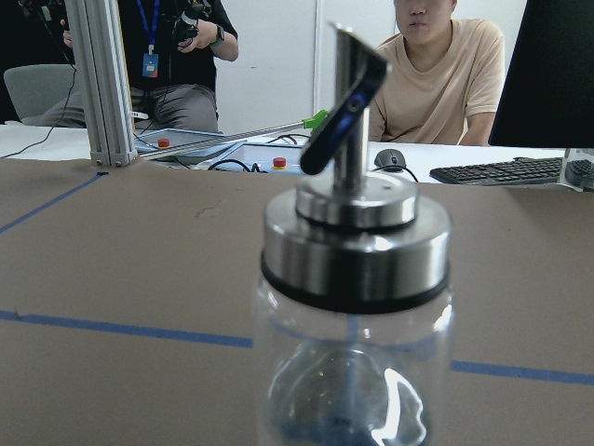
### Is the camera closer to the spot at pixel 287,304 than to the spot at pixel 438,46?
Yes

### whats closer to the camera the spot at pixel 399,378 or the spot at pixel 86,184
spot at pixel 399,378

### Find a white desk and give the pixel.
483,157

